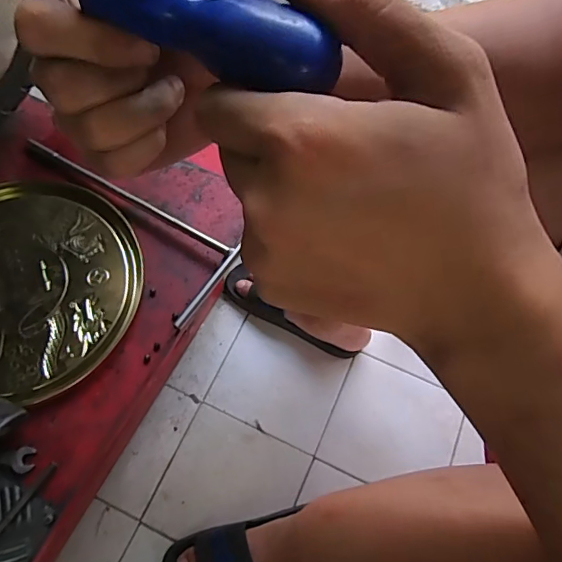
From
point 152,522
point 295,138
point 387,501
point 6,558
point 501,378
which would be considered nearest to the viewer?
point 295,138

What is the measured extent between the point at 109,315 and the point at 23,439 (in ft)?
0.46

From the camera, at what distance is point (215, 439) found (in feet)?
2.41

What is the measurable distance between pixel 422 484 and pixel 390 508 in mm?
25

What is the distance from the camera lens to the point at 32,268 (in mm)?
485

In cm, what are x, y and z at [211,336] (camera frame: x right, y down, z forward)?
(-12.4, 9.8, 81.1)

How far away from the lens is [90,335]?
455mm

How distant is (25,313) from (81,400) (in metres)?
0.11

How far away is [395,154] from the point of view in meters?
0.14

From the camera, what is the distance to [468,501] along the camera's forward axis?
22.7 cm

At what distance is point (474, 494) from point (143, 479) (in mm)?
594

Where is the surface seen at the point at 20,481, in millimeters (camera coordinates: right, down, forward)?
(-233, 180, 392)

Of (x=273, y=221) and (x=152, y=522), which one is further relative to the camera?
(x=152, y=522)

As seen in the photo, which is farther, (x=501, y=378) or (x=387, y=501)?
(x=387, y=501)

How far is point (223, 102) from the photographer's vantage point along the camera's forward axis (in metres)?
0.15

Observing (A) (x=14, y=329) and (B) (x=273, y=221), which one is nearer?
(B) (x=273, y=221)

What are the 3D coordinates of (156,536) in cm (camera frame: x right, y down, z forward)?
(-18.5, 38.0, 66.0)

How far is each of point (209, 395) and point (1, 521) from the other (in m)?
0.42

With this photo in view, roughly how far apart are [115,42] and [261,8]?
0.194 ft

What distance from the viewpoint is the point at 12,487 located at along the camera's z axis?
0.39m

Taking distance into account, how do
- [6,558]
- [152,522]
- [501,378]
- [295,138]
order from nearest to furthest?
[295,138] → [501,378] → [6,558] → [152,522]

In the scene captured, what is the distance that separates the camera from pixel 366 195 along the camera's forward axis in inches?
5.38

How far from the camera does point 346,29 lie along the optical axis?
0.478 ft
